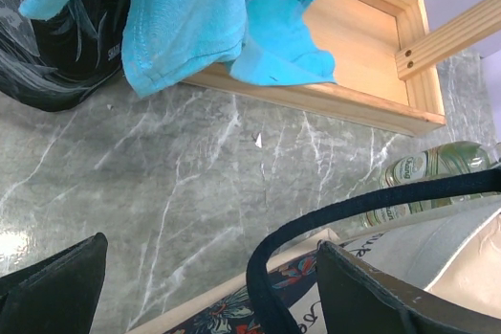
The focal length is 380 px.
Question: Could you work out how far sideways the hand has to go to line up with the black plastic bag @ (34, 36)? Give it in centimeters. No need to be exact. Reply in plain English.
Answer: Roughly 10 centimetres to the left for the black plastic bag @ (34, 36).

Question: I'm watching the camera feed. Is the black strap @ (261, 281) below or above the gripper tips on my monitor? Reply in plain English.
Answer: The black strap @ (261, 281) appears below the gripper tips in the photo.

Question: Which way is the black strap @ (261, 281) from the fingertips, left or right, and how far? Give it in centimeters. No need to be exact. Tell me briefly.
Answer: 3 centimetres to the right.

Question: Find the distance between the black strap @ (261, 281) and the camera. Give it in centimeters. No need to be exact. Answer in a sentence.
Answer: It's about 23 centimetres away.

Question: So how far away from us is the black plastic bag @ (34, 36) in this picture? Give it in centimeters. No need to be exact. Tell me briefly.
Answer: 21 centimetres.

